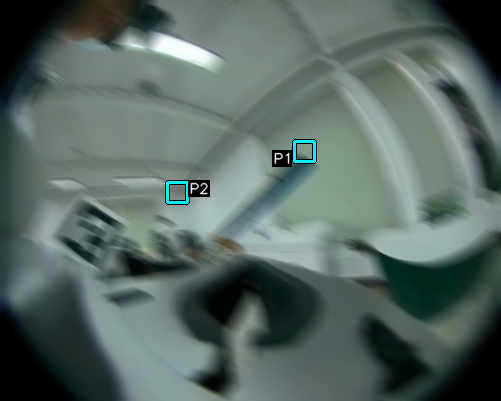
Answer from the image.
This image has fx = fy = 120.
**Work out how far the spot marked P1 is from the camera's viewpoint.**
1.54 metres.

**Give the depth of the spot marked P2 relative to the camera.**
4.47 metres.

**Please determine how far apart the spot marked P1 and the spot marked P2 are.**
4.89 metres.

